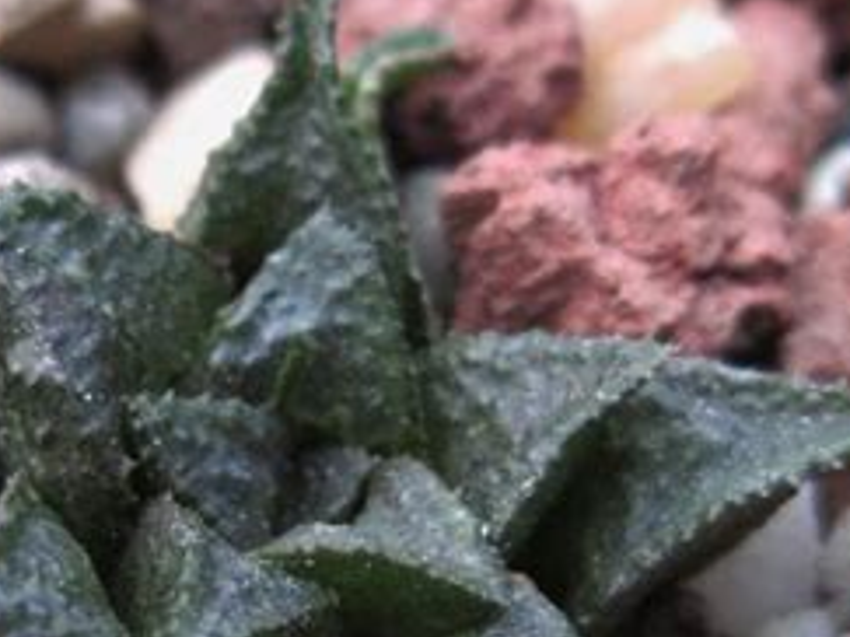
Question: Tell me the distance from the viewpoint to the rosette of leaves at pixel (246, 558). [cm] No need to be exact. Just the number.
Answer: 10

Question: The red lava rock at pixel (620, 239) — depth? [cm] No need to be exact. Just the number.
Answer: 12

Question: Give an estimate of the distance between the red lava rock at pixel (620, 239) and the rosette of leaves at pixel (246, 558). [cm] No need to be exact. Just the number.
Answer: 3

